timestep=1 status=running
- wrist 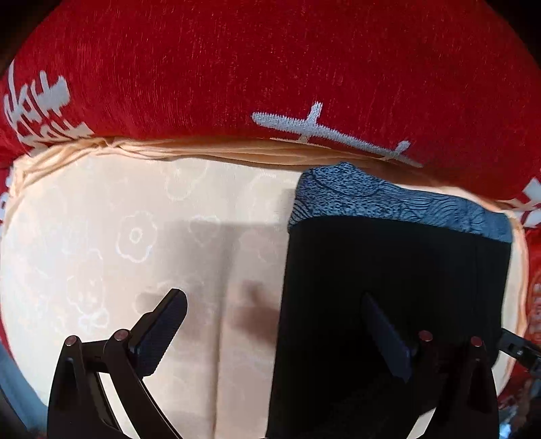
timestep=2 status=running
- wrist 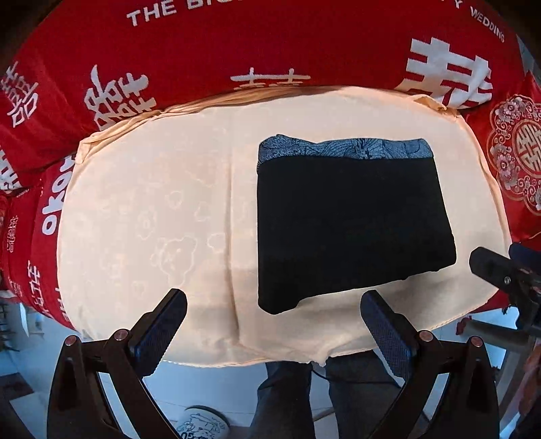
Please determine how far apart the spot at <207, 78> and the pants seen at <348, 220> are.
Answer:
0.433m
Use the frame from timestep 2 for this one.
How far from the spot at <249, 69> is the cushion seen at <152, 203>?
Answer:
0.371m
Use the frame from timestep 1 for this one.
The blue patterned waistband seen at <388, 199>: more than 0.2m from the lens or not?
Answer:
no
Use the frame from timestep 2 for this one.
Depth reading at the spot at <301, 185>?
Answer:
0.298m
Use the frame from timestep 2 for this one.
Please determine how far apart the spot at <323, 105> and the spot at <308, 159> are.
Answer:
0.254m
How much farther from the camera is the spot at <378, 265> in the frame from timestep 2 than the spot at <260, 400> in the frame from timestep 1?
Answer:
0.130m
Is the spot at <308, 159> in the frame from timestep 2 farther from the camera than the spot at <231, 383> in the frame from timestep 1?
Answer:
yes
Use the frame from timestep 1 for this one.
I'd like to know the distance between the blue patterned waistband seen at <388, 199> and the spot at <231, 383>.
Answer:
0.202m
